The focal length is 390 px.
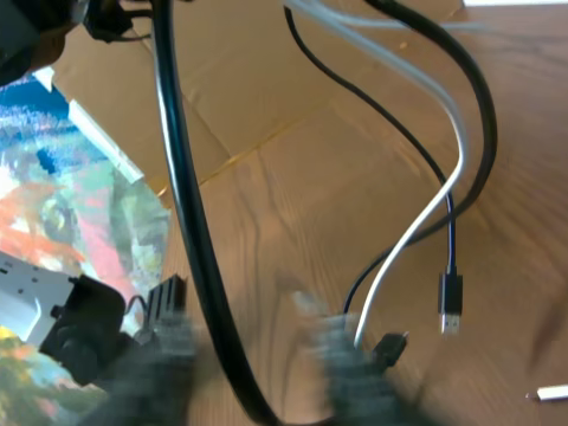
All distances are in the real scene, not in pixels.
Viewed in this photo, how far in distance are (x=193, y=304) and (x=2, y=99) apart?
654mm

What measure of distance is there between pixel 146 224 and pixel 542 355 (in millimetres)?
875

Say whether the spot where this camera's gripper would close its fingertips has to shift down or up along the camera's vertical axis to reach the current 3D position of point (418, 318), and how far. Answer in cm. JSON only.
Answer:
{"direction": "down", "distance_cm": 6.0}

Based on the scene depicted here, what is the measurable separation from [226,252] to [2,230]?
0.689m

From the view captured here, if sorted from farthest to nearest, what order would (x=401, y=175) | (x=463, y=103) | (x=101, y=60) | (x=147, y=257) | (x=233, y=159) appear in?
1. (x=147, y=257)
2. (x=233, y=159)
3. (x=101, y=60)
4. (x=463, y=103)
5. (x=401, y=175)

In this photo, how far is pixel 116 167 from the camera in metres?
0.891

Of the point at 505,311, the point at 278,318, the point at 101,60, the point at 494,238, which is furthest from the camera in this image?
the point at 101,60

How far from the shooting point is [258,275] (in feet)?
1.751

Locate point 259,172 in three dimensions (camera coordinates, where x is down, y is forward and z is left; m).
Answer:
(-0.084, 0.794, 0.052)

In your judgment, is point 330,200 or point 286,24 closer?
point 330,200

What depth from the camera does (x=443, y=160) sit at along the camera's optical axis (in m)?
0.503

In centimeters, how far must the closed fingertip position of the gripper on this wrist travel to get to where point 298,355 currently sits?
31.9

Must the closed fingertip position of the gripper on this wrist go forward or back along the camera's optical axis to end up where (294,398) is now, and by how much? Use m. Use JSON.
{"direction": "forward", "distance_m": 0.264}

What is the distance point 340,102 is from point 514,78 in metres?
0.344

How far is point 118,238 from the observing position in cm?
97.8

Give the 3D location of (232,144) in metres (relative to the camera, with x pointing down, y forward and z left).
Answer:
(-0.162, 0.908, 0.124)

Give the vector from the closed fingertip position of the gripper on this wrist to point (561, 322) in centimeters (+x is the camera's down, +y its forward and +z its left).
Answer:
(4.4, 19.9, -20.7)

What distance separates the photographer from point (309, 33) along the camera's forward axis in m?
0.824

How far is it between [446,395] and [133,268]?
0.905m

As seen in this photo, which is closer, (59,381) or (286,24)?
(286,24)

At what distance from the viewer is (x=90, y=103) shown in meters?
0.813

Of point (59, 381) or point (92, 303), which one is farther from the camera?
point (59, 381)

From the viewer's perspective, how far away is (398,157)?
0.562m

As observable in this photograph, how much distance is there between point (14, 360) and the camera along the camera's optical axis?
1117 mm

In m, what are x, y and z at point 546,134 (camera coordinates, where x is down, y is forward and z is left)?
(-0.085, 0.442, -0.281)

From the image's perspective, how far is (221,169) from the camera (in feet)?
3.056

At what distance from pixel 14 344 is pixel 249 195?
3.087 feet
